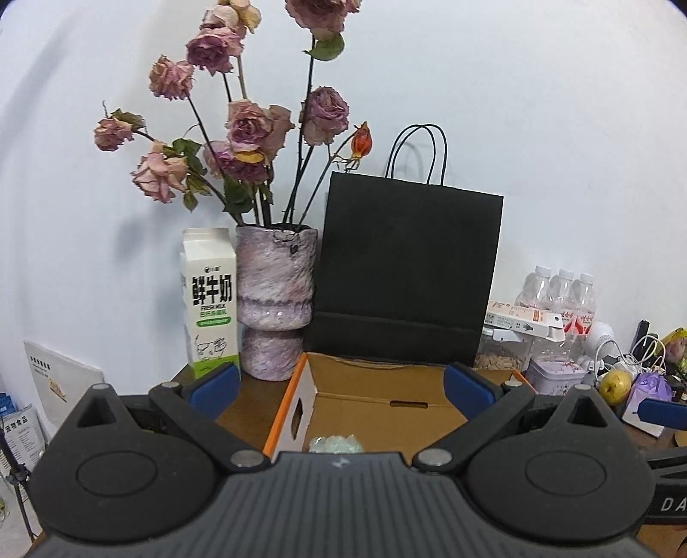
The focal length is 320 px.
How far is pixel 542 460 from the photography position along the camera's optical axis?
50 millimetres

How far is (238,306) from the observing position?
1.474ft

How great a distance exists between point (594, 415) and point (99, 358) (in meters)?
0.900

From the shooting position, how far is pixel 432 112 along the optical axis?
48.5 cm

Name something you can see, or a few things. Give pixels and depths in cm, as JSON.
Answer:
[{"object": "open cardboard box", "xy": [378, 397], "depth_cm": 45.2}, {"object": "black paper bag", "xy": [404, 266], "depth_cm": 43.8}, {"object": "pale green crinkled wrapper", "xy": [337, 444], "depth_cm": 28.5}, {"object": "milk carton", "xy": [211, 301], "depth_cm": 41.1}]

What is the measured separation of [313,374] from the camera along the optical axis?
44.8cm

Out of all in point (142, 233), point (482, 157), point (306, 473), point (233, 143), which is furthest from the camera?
point (142, 233)

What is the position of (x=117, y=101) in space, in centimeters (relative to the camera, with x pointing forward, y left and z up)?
(48.8, 49.6, 40.8)

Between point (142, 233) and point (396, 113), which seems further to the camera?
point (142, 233)

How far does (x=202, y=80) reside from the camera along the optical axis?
0.481 m

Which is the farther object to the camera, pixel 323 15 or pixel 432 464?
pixel 323 15

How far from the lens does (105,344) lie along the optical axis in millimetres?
616

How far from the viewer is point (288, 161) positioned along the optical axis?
51.5 centimetres

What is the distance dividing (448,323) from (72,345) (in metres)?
0.902

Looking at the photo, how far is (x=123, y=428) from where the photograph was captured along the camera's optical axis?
2.30 inches

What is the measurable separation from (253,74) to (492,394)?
60.9 centimetres

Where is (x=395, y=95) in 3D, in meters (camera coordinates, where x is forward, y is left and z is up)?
(0.481, -0.094, 0.330)

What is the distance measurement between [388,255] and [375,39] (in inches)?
16.05
